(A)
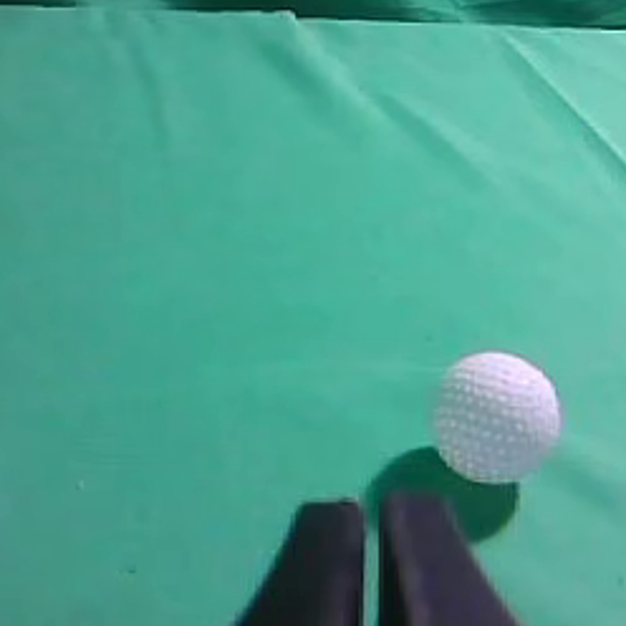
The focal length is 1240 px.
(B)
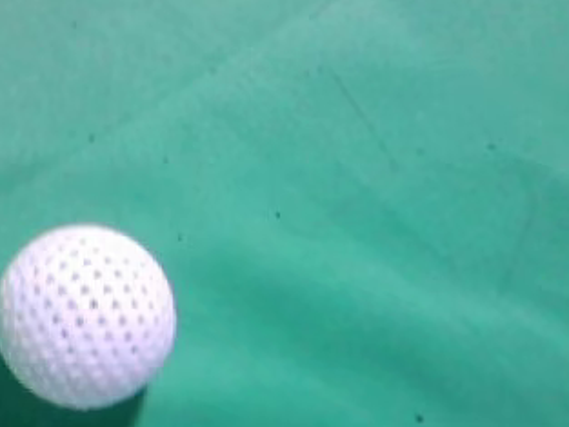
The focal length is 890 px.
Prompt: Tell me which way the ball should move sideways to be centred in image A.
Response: left

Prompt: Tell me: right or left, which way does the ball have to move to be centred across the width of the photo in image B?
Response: right

